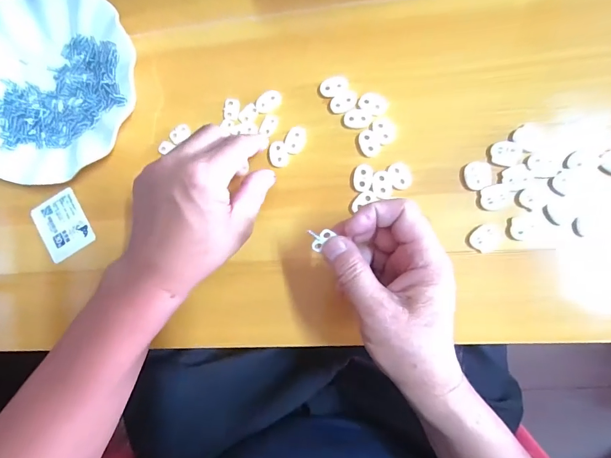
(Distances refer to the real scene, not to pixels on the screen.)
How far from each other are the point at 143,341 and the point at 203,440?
0.515 ft

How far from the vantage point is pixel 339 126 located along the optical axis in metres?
0.33

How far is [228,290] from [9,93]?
29.2 centimetres

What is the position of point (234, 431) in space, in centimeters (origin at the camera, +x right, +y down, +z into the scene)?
(-7.0, 19.9, 36.7)

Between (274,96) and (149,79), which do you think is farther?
(149,79)

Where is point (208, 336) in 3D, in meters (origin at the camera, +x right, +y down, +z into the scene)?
(-0.086, 0.096, 0.330)

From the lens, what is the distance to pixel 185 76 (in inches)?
14.59

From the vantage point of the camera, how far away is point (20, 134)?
35.3cm

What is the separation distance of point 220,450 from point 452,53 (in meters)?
0.42

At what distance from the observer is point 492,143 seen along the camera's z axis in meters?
0.31

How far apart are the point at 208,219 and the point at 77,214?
18.9cm

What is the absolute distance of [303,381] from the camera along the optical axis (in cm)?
39.1

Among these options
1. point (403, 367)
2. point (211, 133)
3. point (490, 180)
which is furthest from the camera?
point (490, 180)

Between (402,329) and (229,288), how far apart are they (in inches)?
6.33

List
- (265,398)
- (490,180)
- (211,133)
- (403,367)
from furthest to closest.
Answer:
(265,398), (490,180), (211,133), (403,367)

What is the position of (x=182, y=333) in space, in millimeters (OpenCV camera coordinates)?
(-108, 91, 325)

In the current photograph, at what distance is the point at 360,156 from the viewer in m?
0.33

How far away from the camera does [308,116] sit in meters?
0.33

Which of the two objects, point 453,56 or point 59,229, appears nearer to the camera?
point 453,56

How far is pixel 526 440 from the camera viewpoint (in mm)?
377

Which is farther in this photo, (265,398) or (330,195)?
(265,398)

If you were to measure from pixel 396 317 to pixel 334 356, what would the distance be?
0.592 ft

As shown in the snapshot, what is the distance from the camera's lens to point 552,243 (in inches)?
12.29
